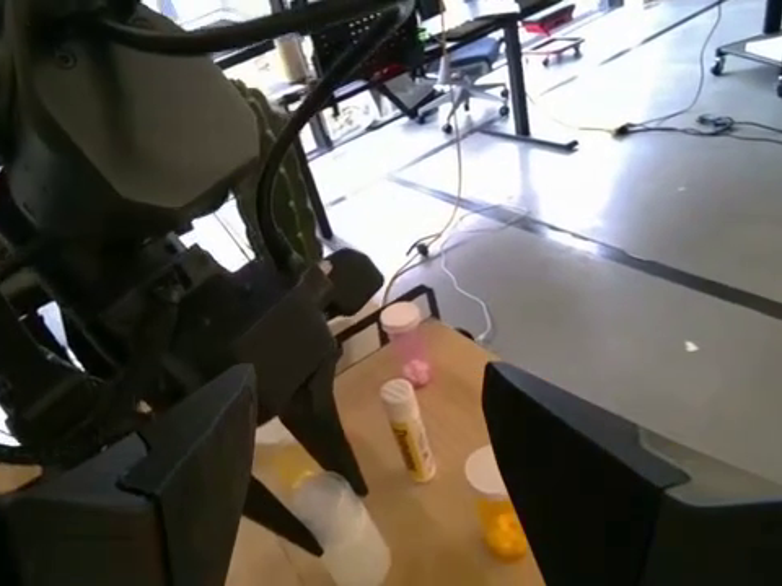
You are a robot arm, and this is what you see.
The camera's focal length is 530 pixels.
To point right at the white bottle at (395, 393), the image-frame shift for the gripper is down.
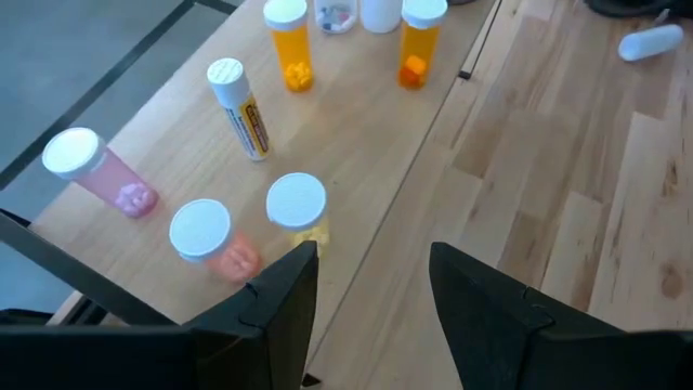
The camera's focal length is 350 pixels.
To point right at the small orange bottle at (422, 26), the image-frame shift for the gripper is up.
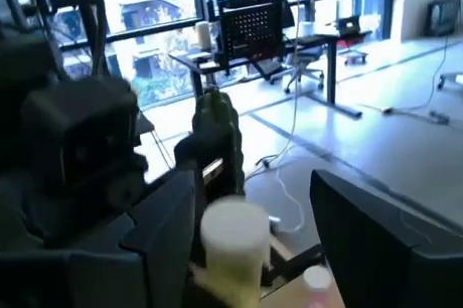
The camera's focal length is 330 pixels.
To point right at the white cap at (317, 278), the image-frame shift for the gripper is down.
